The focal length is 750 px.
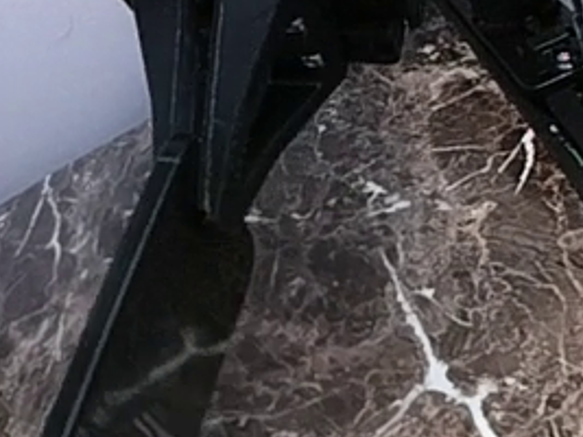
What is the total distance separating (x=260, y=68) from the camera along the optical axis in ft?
0.666

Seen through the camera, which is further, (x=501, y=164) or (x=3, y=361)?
(x=3, y=361)

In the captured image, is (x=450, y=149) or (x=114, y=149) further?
(x=114, y=149)

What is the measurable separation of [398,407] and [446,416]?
2.6 centimetres

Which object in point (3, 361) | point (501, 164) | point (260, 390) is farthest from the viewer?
point (3, 361)

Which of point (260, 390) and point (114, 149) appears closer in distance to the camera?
point (260, 390)

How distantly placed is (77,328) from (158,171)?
363mm

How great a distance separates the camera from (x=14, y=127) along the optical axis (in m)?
0.786

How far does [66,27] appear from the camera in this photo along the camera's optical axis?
72.7 cm

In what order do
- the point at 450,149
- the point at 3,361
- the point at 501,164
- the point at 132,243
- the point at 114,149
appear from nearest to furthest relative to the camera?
the point at 132,243 < the point at 501,164 < the point at 450,149 < the point at 3,361 < the point at 114,149

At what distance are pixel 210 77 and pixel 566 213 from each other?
10.44 inches

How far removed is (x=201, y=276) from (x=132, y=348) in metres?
0.035

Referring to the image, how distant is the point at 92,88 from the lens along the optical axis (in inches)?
30.47

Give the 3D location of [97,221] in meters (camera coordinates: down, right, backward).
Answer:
(0.001, -0.164, -0.621)

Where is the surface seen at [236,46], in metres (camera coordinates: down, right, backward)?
(-0.047, -0.014, -0.202)

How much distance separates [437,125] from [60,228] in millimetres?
344

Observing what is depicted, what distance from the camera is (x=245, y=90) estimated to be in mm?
202

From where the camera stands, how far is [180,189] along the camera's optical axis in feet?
0.653

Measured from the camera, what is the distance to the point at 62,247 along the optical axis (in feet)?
2.037

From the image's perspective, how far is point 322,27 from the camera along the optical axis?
8.76 inches

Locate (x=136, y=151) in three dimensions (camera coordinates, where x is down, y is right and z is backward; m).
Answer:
(-0.063, -0.142, -0.681)

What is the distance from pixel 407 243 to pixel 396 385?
3.87 inches

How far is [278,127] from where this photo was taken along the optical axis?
0.757 ft
